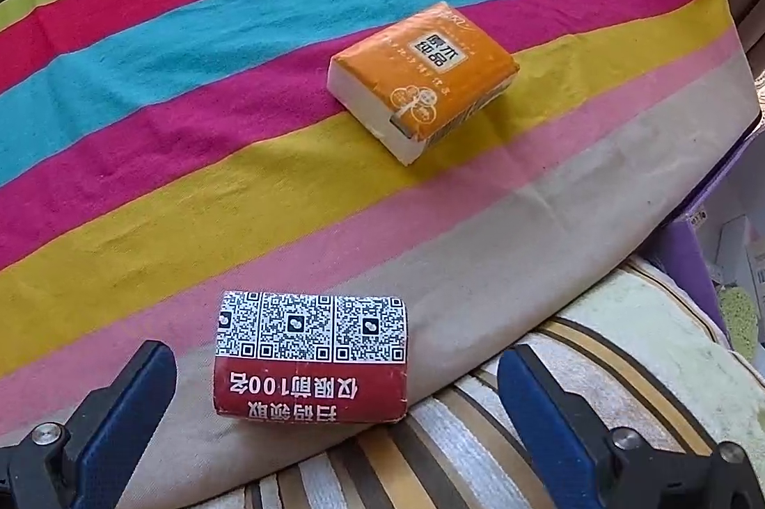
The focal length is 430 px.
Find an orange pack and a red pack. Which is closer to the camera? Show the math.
Orange pack: at (425, 72), depth: about 16.3 cm
Red pack: at (294, 358), depth: about 11.8 cm
Comparison: 11.8 < 16.3
Closer to the camera: red pack
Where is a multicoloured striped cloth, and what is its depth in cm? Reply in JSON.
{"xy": [62, 119], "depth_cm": 17.5}
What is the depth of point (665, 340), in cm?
12.4
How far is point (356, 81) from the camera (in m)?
0.163
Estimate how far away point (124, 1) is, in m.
0.207
